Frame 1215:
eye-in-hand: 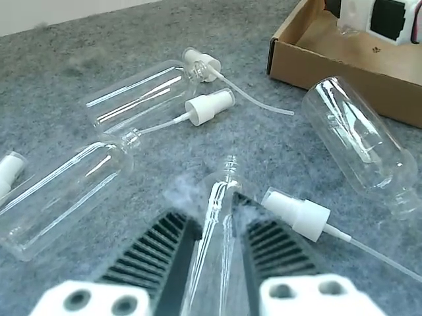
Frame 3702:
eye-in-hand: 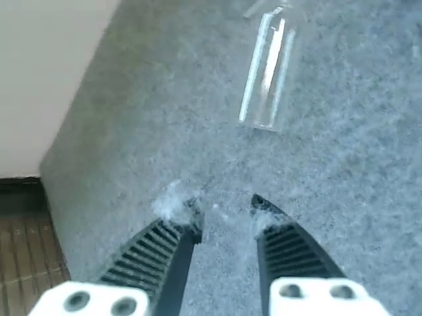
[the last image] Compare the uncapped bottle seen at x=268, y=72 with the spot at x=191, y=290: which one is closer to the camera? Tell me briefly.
The uncapped bottle seen at x=268, y=72.
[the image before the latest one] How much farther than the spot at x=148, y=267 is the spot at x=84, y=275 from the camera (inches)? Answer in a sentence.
It's 3.9 inches farther away.
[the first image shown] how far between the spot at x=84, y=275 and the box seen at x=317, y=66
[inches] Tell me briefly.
About 9.4 inches apart.
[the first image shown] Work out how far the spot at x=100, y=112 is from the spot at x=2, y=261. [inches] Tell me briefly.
5.1 inches or so.
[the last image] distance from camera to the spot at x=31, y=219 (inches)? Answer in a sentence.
The spot at x=31, y=219 sits about 22.1 inches away.
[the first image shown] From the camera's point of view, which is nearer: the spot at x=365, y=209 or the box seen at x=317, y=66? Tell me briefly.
Closer: the spot at x=365, y=209
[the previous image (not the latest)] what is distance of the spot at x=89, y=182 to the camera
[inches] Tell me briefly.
9.2 inches from the camera.
